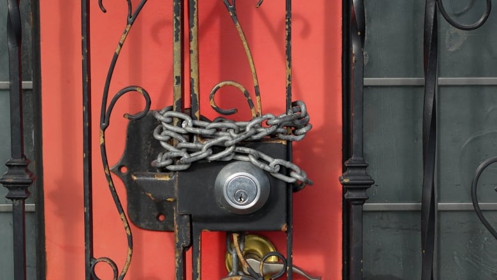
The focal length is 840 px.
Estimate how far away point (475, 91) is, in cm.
102.6
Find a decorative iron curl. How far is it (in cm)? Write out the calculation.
Pixel: (232, 109)
Edges: (210, 92), (259, 114)
Span in pixels = √((259 − 210)² + (114 − 92)²) = 54 px
Physical span ≈ 5.9 cm
Distance = focal length × physical span / span in pixels = 840 × 5.9 / 54 = 91.8 cm
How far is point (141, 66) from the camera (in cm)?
101.7
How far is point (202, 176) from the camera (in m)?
0.918
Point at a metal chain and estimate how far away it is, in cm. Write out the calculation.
Pixel: (229, 139)
Edges: (154, 136), (301, 139)
Span in pixels = √((301 − 154)² + (139 − 136)²) = 147 px
Physical span ≈ 15.9 cm
Distance = focal length × physical span / span in pixels = 840 × 15.9 / 147 = 90.9 cm
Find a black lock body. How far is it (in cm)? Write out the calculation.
Pixel: (191, 188)
Edges: (112, 170), (285, 208)
Span in pixels = √((285 − 112)² + (208 − 170)²) = 177 px
Physical span ≈ 19.6 cm
Distance = focal length × physical span / span in pixels = 840 × 19.6 / 177 = 93.0 cm
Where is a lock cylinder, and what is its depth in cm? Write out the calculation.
Pixel: (242, 187)
Edges: (215, 180), (268, 195)
Span in pixels = √((268 − 215)² + (195 − 180)²) = 55 px
Physical span ≈ 5.9 cm
Distance = focal length × physical span / span in pixels = 840 × 5.9 / 55 = 90.1 cm
